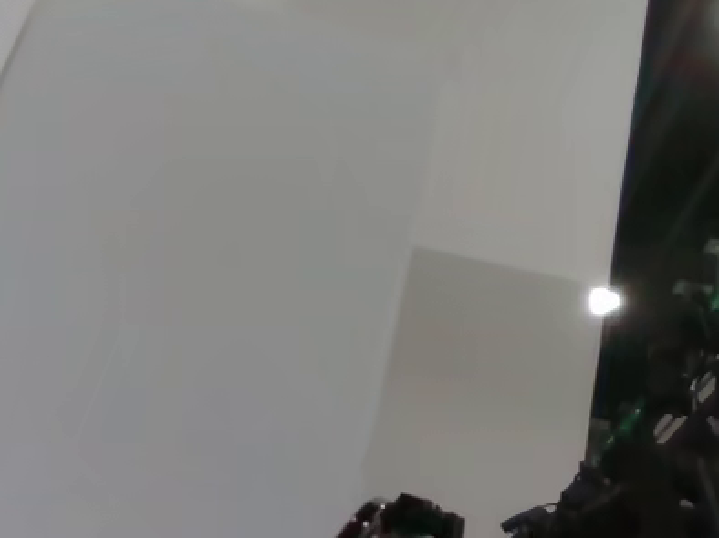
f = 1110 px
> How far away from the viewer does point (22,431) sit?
Looks like 32.2 inches.
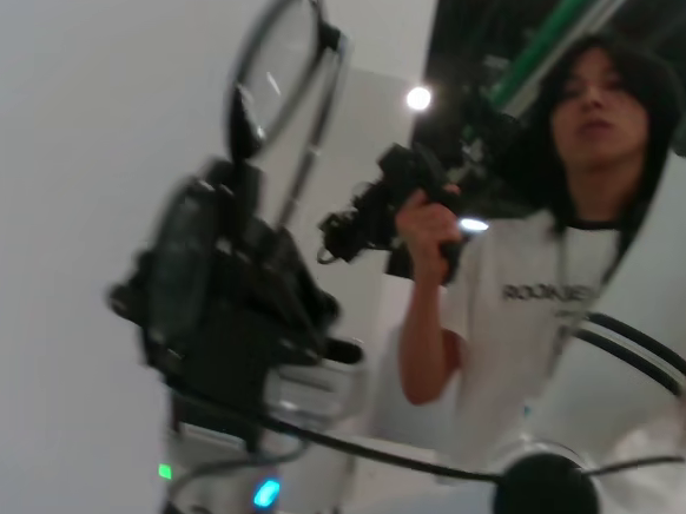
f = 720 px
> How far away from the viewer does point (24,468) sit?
Looks like 27.0 inches.
